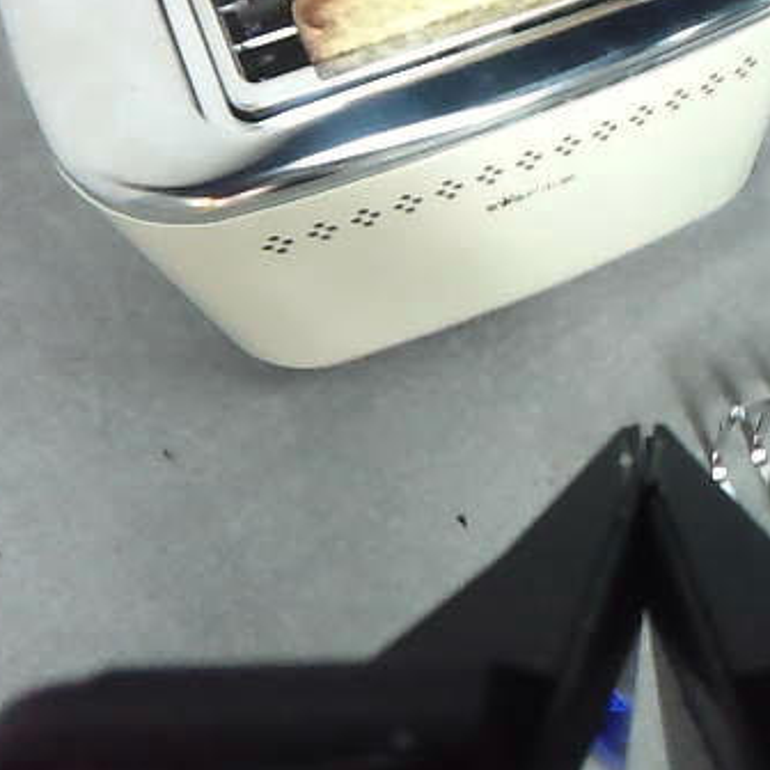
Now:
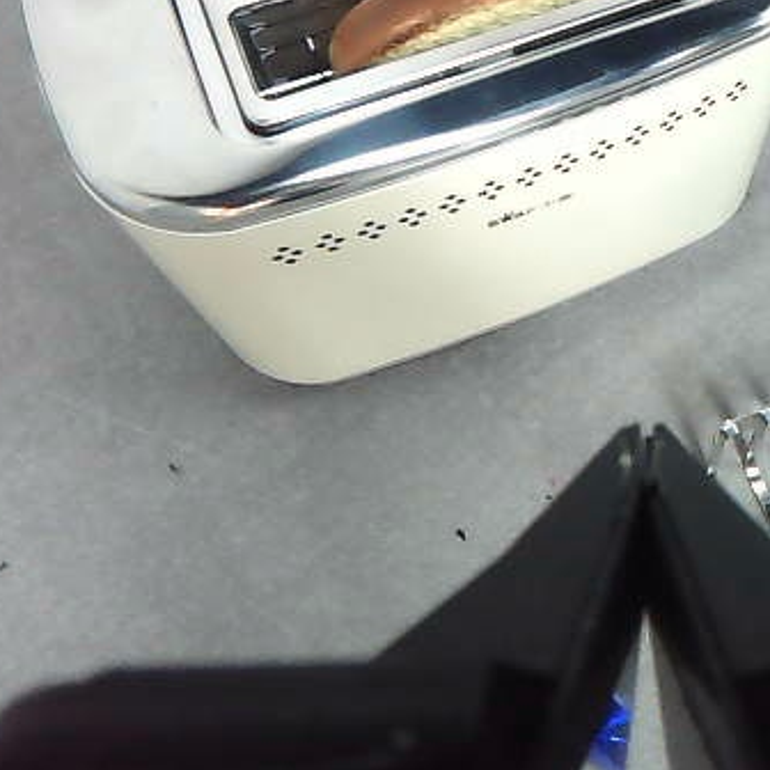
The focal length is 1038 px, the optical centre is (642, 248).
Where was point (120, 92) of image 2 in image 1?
[97, 76]
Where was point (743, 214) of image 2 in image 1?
[749, 190]
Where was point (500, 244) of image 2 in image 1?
[500, 227]
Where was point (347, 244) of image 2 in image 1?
[340, 231]
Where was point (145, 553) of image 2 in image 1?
[140, 541]
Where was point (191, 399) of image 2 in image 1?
[184, 383]
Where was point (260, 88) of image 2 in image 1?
[244, 70]
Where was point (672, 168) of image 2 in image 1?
[677, 147]
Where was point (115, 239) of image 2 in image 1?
[102, 217]
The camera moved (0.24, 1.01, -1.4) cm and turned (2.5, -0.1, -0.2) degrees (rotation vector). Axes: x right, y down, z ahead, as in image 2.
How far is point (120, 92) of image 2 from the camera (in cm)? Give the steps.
In image 1: (97, 76)
Lens distortion: small
With the camera's turn undone = (97, 76) rotated by (-2.5, 0.1, 0.2) degrees = (103, 120)
Shift in y = 120 - 92 = 28 px
Pixels from centre = 120 - 248 = -128 px
Depth = (focal length · move down - pixels from centre · move ahead) / shift = (1038 · 1.01 - (-128) · (-1.4)) / 28 = (1048.38 - 179.2) / 28 = 869.18 / 28 = 31.0 cm
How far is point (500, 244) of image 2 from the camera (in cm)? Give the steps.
In image 1: (500, 227)
Lens distortion: small
With the camera's turn undone = (500, 227) rotated by (-2.5, 0.1, 0.2) degrees = (502, 272)
Shift in y = 272 - 244 = 28 px
Pixels from centre = 272 - 248 = 24 px
Depth = (focal length · move down - pixels from centre · move ahead) / shift = (1038 · 1.01 - 24 · (-1.4)) / 28 = (1048.38 - (-33.6)) / 28 = 1081.98 / 28 = 38.6 cm
